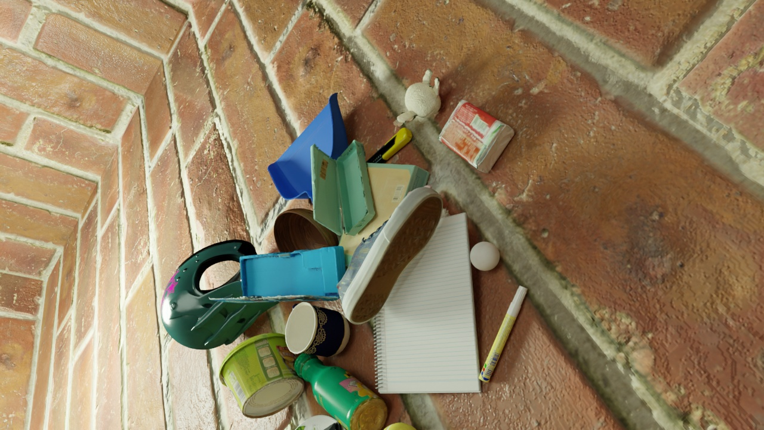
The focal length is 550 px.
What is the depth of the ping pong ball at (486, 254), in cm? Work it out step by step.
Edge pixels: (469, 256), (500, 256)
Real size ≈ 4.3 cm
Size in the image = 500 - 469 = 31 px
Depth = focal length × real size / size in the image = 550 × 4.3 / 31 = 76.3 cm
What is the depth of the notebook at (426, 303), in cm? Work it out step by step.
Edge pixels: (443, 216), (454, 392)
Real size ≈ 26.0 cm
Size in the image = √((454 - 443)² + (392 - 216)²) = 176 px
Depth = focal length × real size / size in the image = 550 × 26.0 / 176 = 81.2 cm
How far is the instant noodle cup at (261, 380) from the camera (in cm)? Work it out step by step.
Edge pixels: (243, 341), (279, 411)
Real size ≈ 14.2 cm
Size in the image = √((279 - 243)² + (411 - 341)²) = 79 px
Depth = focal length × real size / size in the image = 550 × 14.2 / 79 = 98.9 cm
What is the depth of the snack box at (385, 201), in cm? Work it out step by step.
Edge pixels: (429, 174), (345, 260)
Real size ≈ 20.9 cm
Size in the image = √((429 - 345)² + (260 - 174)²) = 120 px
Depth = focal length × real size / size in the image = 550 × 20.9 / 120 = 95.8 cm
